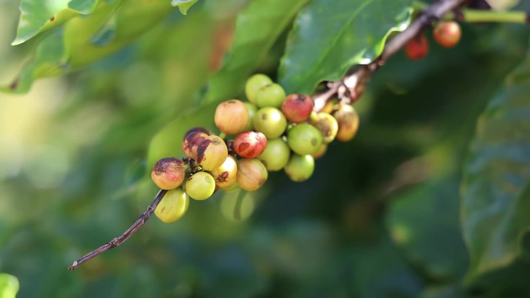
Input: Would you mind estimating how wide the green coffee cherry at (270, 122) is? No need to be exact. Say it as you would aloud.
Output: Thirteen millimetres
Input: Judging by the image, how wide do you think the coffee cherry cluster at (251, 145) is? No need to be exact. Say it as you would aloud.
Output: Thirty-four millimetres
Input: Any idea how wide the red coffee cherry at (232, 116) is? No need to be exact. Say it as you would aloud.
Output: Thirteen millimetres
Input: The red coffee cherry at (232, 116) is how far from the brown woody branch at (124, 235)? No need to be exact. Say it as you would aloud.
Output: Sixty-seven millimetres
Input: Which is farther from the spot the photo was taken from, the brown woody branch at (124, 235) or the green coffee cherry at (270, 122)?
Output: The green coffee cherry
